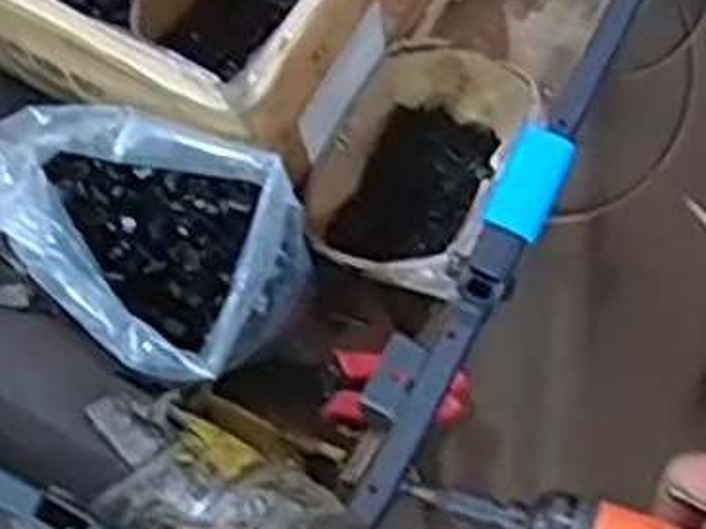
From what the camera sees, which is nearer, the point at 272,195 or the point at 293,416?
the point at 272,195

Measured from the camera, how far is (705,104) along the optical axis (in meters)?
1.509

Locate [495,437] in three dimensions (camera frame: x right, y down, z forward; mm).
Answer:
(177, 213, 1396)

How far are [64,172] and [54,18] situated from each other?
0.093 meters

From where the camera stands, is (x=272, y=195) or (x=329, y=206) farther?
(x=329, y=206)

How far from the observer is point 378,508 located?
20.76 inches

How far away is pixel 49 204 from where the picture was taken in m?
0.642

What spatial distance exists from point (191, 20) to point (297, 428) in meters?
0.303

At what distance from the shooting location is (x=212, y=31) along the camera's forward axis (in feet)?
2.650

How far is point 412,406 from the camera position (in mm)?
539

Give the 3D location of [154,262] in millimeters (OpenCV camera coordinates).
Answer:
(-121, -2, 697)

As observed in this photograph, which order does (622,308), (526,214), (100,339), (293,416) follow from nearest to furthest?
1. (526,214)
2. (100,339)
3. (293,416)
4. (622,308)

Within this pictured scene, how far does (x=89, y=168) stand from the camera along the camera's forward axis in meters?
0.686

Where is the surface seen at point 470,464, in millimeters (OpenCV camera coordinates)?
(146, 246, 1401)

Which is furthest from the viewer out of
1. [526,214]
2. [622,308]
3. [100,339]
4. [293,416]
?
[622,308]

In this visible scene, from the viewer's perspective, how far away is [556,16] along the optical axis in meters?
0.870

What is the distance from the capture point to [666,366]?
4.679 feet

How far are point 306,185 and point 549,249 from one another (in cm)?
74.4

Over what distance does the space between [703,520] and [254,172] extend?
302mm

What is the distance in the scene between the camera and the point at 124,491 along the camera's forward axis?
0.558 meters

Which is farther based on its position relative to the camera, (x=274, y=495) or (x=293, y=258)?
(x=293, y=258)

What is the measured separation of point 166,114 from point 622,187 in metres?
0.936

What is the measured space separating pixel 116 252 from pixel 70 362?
0.098 meters
